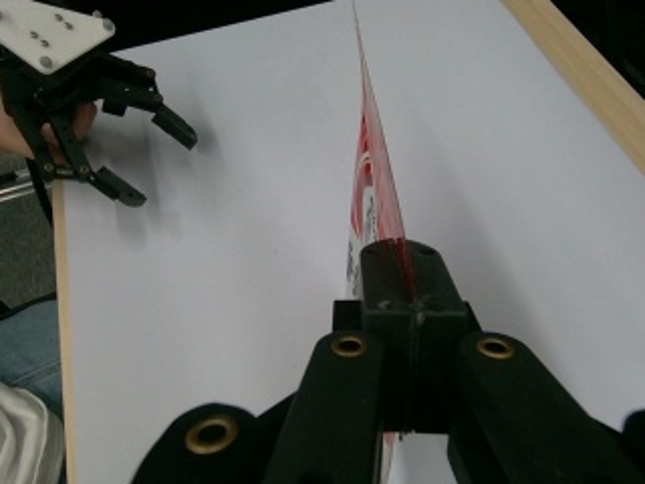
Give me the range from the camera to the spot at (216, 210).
Looks like 39.4 centimetres.
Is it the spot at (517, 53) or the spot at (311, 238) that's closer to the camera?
The spot at (311, 238), by the look of it.
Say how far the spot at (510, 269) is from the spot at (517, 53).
Roughly 25.9 centimetres.
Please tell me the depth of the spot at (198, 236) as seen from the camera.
Depth: 38.3 centimetres.
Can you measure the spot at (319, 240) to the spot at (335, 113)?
Somewhere around 14.5 centimetres.
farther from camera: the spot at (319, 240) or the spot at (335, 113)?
The spot at (335, 113) is more distant.
